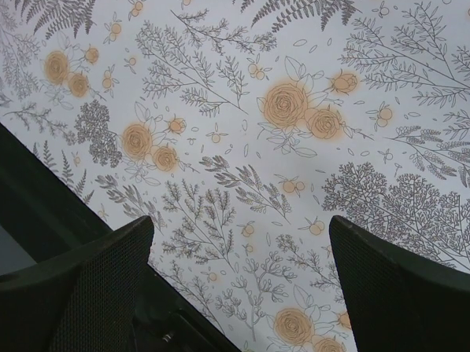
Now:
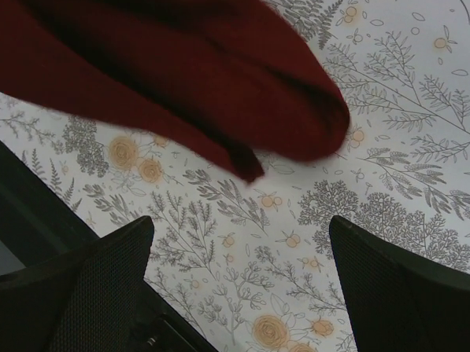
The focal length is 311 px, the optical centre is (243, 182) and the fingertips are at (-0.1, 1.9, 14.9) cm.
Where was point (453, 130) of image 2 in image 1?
out of view
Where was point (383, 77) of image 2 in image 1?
[411, 51]
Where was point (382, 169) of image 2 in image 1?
[412, 149]
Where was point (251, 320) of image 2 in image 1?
[272, 313]
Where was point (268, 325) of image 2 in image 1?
[290, 319]
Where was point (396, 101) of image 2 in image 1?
[426, 76]
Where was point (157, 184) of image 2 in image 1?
[172, 172]
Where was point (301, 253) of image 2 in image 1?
[326, 241]
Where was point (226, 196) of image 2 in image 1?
[245, 183]
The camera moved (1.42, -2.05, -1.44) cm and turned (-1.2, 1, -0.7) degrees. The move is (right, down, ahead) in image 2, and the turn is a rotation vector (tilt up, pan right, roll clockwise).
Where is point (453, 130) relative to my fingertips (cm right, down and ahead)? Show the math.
Match in image 1: out of view, so can't triangulate
Depth ≈ 25.7 cm
Right of the camera ≈ 17.6 cm
Down from the camera ≈ -4.4 cm
Offset = (right, down, depth) − fingertips = (17.6, -4.4, 25.7) − (-0.1, 1.9, 14.9) = (17.7, -6.3, 10.8) cm
Between the fingers? no
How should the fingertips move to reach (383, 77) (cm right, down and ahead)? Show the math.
Match in image 1: (411, 51)
Lens distortion: small
Corrected for the turn = (411, 51) rotated by (1.2, -1, 0.7) degrees = (407, 47)
Shift in y = 47 − 77 = -30 px
Pixels from centre = 47 − 182 = -135 px
Depth = (focal length × move down − pixels from centre × move ahead) / shift = (311 × (-2.05) − (-135) × (-1.44)) / (-30) = (-637.55 − 194.4) / (-30) = -831.95 / (-30) = 27.7 cm
Right of the camera ≈ 12.6 cm
Down from the camera ≈ -9.5 cm
Offset = (right, down, depth) − fingertips = (12.6, -9.5, 27.7) − (-0.1, 1.9, 14.9) = (12.7, -11.4, 12.8) cm
Between the fingers? no
